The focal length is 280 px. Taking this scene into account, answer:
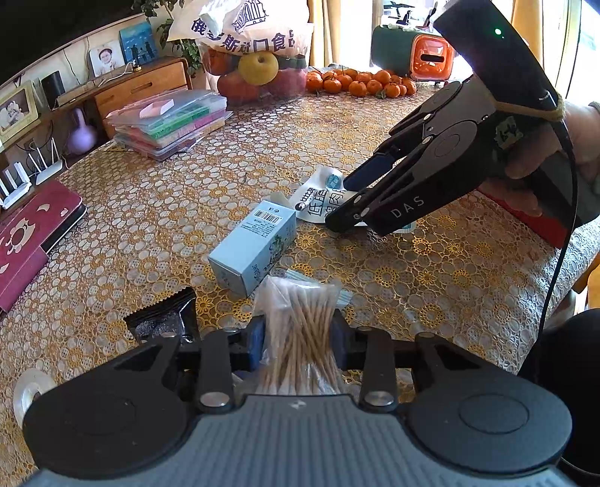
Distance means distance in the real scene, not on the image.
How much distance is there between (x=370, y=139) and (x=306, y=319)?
30.1 centimetres

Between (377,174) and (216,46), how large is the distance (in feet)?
1.183

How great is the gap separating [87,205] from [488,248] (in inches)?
18.37

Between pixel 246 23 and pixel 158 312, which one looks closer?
pixel 158 312

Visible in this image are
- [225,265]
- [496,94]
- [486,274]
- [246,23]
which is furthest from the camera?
[246,23]

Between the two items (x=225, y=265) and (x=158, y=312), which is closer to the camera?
(x=158, y=312)

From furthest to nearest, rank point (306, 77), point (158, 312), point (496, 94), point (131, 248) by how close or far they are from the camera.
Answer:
1. point (306, 77)
2. point (131, 248)
3. point (158, 312)
4. point (496, 94)

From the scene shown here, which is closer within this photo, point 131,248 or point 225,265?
point 225,265

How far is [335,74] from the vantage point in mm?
506

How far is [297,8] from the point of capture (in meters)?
0.337

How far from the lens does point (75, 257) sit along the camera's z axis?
0.761 feet

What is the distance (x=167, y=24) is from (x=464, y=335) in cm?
182.2

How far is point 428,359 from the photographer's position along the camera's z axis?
7.2 cm

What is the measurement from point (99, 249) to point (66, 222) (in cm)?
7.9

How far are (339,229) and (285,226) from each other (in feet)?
0.144

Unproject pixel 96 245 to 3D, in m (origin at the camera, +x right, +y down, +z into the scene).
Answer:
(-0.213, -0.004, 0.243)

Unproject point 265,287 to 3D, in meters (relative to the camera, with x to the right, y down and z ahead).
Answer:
(-0.016, 0.020, 0.141)

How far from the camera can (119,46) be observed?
1071mm

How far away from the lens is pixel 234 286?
193 mm

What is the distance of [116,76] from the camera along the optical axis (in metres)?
1.042

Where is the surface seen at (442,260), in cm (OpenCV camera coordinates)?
(12.2, 1.0, 21.4)

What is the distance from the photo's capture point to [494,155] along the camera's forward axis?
0.103 metres

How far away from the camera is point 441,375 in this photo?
2.47 inches
